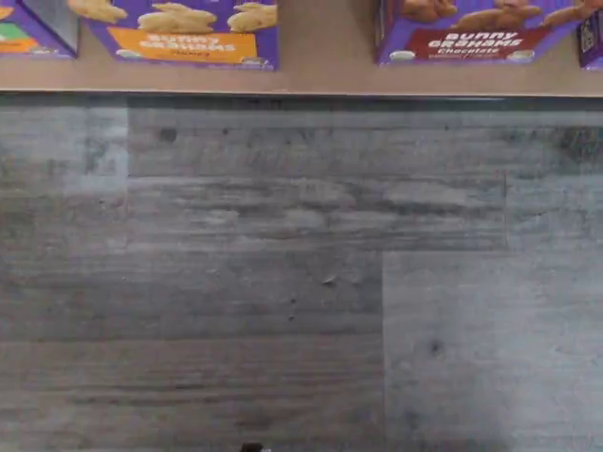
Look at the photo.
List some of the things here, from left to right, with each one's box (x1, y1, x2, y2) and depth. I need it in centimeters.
1. purple cracker box: [0, 0, 79, 58], 41.7 cm
2. purple cracker box: [68, 0, 278, 71], 41.1 cm
3. purple cracker box: [376, 0, 603, 65], 42.3 cm

